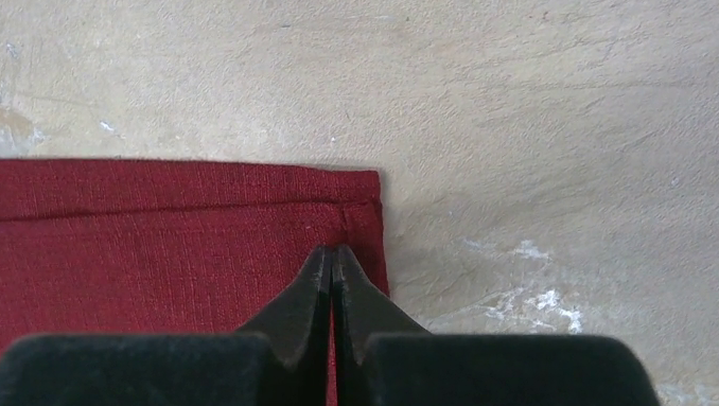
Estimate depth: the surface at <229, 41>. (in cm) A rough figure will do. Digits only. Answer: 15
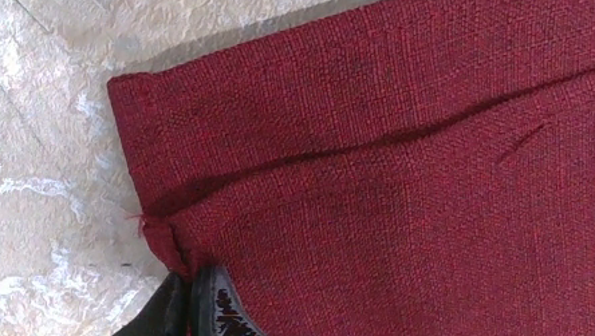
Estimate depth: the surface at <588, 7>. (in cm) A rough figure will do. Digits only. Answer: 14
